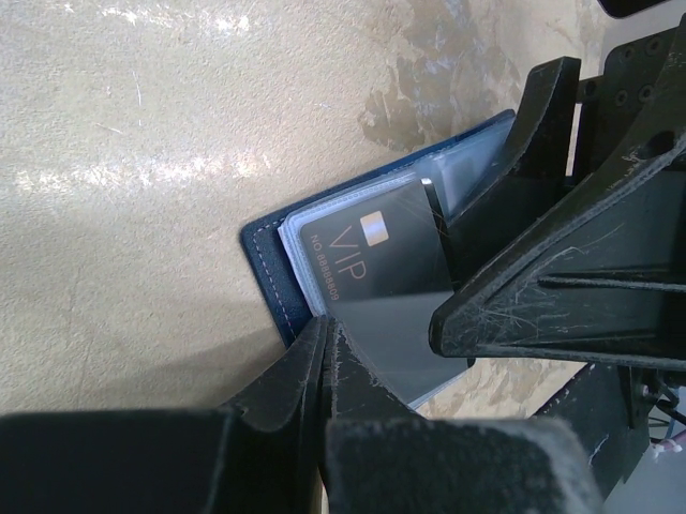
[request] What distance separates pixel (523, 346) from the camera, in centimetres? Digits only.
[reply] 12.2
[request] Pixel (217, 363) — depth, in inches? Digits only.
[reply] 5.2
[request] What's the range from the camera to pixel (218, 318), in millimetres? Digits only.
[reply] 131
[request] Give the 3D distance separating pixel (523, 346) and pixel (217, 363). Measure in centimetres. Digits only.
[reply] 9.4
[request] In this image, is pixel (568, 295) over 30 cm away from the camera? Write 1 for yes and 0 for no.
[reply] 0
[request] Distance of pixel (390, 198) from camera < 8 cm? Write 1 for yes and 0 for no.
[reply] 0
